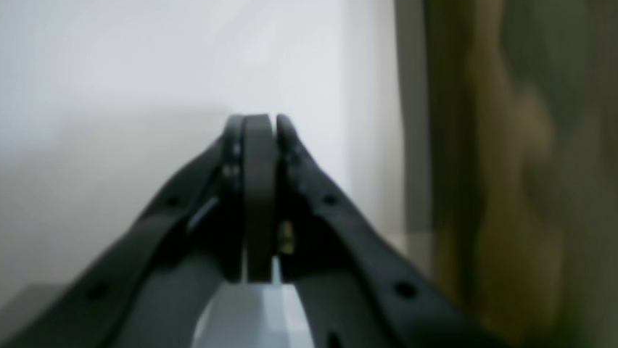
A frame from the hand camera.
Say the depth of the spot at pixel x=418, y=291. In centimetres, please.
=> About 6.7 centimetres.
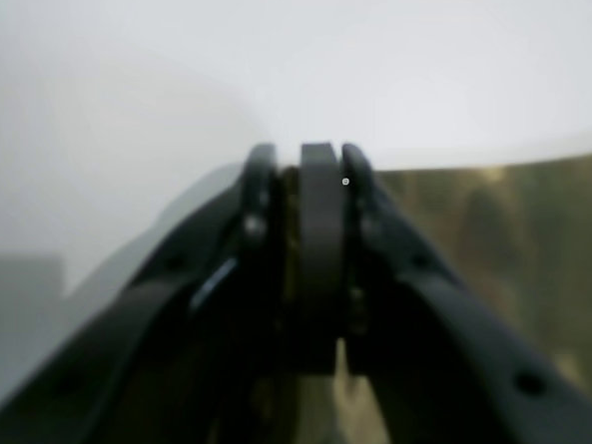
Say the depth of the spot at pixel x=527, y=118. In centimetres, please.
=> About 14.0 centimetres.
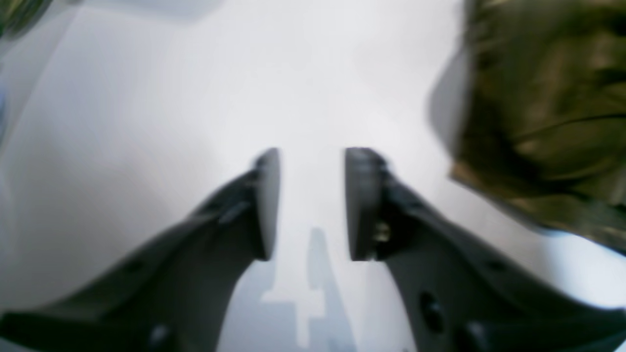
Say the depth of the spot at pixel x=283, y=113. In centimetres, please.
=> About 23.7 centimetres.
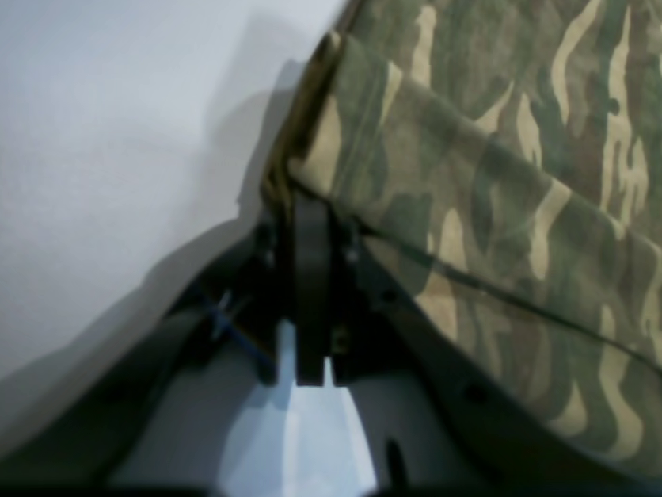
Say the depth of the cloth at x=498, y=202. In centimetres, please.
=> About 14.7 centimetres.
